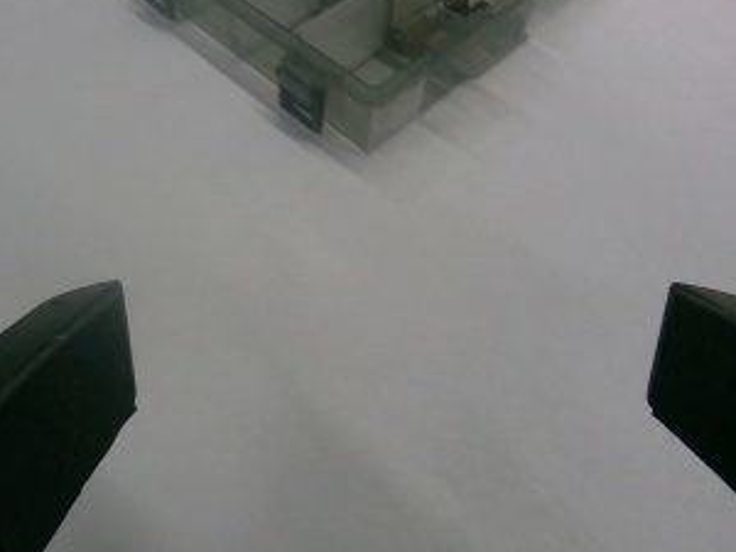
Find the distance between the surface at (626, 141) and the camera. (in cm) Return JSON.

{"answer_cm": 27}

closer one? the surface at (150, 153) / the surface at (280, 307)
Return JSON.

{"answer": "surface at (280, 307)"}

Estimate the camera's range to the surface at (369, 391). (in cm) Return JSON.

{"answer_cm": 20}

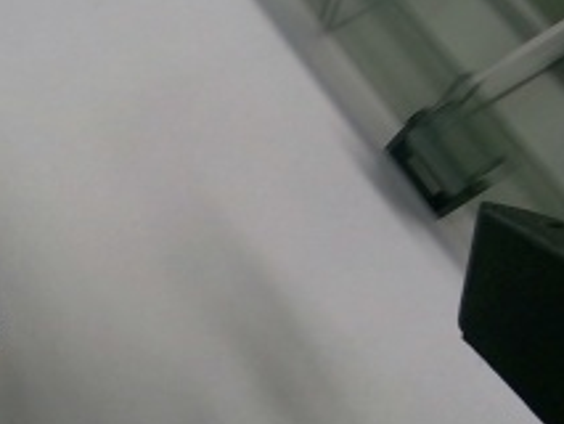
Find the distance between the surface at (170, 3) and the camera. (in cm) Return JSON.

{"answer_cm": 20}

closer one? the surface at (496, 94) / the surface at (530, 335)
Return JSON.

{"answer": "surface at (530, 335)"}

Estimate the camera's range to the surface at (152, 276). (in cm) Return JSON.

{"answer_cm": 17}

